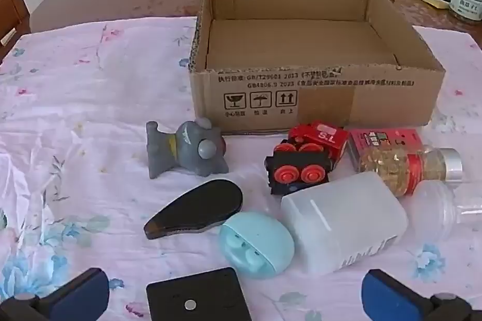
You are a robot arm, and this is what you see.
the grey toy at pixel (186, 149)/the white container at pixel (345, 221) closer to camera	white container
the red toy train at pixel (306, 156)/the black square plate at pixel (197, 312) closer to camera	black square plate
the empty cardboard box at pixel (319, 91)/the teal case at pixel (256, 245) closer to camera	teal case
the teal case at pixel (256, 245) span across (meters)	0.06
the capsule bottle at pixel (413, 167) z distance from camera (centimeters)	30
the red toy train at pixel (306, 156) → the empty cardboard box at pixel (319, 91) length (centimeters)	8
